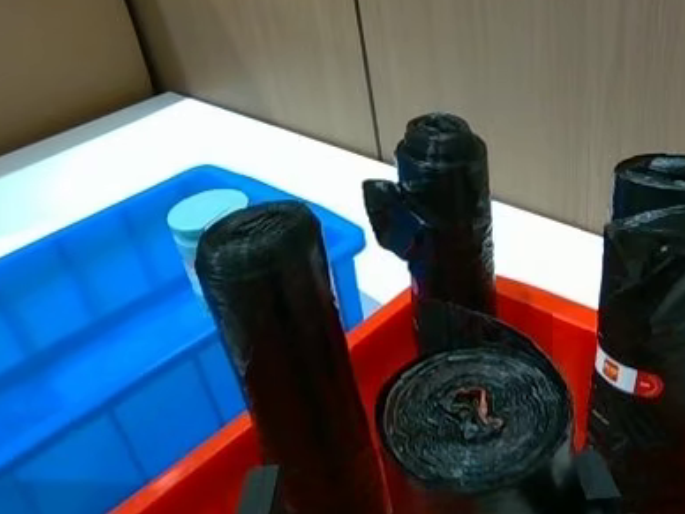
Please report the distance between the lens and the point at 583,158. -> I'd estimate 453 millimeters.
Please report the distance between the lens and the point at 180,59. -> I'd estimate 817 millimeters.
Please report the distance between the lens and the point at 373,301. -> I'd estimate 461 millimeters.
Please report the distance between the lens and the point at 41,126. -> I'd estimate 811 millimeters.
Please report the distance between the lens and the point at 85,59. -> I'd estimate 816 millimeters.
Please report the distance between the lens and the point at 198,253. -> I'd estimate 228 millimeters.
